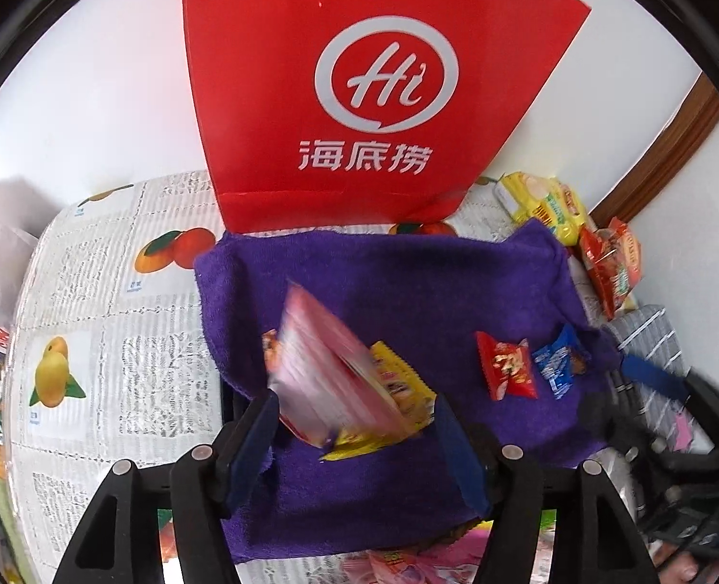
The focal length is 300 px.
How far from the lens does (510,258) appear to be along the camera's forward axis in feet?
0.858

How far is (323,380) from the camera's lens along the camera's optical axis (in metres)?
0.123

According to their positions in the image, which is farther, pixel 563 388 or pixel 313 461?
pixel 563 388

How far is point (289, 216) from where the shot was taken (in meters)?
0.244

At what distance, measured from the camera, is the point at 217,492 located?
57 mm

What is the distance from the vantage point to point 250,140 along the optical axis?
0.164m

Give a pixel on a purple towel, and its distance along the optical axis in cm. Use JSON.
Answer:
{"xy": [410, 283], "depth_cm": 24.4}

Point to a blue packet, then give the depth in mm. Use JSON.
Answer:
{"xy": [558, 365], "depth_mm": 219}

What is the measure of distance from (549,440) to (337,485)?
0.617 feet

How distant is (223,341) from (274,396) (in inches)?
2.97

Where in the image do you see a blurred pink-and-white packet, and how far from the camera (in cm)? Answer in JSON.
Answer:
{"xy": [324, 369], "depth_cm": 12.4}

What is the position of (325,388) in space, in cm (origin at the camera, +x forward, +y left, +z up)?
(12.3, 1.5, -4.2)

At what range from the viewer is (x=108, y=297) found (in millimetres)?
191

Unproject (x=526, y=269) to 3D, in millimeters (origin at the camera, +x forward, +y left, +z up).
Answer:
(272, -173, 27)

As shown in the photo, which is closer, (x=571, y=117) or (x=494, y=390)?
(x=494, y=390)

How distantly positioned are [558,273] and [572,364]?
99mm

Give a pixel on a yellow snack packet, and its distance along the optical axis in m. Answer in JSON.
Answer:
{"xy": [405, 393], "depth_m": 0.192}

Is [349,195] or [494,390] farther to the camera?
[349,195]

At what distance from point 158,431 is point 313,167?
218 mm

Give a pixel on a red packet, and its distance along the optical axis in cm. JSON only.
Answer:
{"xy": [506, 369], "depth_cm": 19.7}

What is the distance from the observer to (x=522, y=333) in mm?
246

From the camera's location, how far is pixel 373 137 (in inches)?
7.10

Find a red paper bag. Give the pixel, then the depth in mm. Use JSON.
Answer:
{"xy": [362, 106], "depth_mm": 155}
